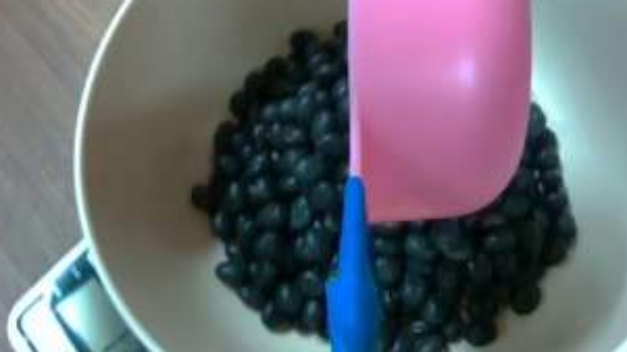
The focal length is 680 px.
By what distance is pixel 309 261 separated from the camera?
211 mm

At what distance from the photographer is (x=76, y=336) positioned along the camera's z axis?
26.2 cm

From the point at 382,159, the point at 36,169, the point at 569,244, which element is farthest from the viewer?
the point at 36,169

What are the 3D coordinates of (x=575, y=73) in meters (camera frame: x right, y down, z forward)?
(0.087, -0.034, 0.217)

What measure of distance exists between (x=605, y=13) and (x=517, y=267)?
81 millimetres

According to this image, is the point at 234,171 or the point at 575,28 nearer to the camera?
the point at 575,28

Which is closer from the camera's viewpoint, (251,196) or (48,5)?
(251,196)

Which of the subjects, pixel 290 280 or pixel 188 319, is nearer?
pixel 188 319

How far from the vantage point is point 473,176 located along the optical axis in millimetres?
132

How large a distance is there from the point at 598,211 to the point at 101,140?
0.498ft

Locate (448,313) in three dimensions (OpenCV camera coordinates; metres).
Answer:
(0.042, 0.042, 0.204)

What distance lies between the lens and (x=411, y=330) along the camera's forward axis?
0.207 m

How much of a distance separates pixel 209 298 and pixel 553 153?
12.1 centimetres

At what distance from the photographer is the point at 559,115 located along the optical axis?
8.95 inches

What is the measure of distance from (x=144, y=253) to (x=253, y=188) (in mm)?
43

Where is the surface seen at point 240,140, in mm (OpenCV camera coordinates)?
(-24, -12, 233)

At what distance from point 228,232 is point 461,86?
12.3cm

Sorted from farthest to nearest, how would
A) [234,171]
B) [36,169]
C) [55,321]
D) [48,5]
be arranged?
1. [48,5]
2. [36,169]
3. [55,321]
4. [234,171]

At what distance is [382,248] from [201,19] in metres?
0.093

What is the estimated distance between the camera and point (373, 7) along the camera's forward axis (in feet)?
0.413

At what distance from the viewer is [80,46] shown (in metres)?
0.330

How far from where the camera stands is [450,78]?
4.86 inches

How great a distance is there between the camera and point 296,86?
235 millimetres
